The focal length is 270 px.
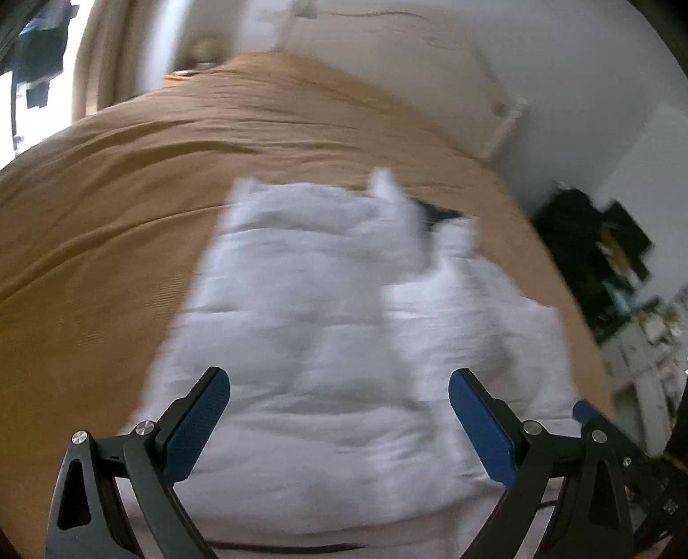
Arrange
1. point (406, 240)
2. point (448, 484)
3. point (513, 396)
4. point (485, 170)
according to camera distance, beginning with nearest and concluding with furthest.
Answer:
point (448, 484) → point (513, 396) → point (406, 240) → point (485, 170)

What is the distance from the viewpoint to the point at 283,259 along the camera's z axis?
0.761 feet

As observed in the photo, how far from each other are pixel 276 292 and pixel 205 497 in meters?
0.16

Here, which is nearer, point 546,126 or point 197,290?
point 197,290

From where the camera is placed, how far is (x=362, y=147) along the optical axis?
0.56 meters

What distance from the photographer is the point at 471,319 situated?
0.28m

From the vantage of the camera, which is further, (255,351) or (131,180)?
(131,180)

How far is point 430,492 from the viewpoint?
143 millimetres

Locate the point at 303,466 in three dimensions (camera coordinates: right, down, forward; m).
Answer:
(-0.024, 0.112, 0.135)

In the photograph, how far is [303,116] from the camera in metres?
0.56

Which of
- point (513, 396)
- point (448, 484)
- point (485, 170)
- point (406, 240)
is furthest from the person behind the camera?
point (485, 170)

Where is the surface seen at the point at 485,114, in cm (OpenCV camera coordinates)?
(88.2, -102.9, 130.8)

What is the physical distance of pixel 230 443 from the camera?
129mm

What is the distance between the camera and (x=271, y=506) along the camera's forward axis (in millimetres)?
111

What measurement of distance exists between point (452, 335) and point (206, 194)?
0.31m

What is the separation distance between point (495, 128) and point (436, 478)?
187.1 centimetres

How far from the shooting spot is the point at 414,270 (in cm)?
28.6

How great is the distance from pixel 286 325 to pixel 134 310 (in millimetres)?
127

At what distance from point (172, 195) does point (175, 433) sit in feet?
0.94

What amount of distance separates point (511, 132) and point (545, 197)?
617 mm

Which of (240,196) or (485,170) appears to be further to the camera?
(485,170)

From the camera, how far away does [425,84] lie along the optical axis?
4.109 ft

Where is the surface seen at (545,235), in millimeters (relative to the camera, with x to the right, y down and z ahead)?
(1289, -287, 1392)
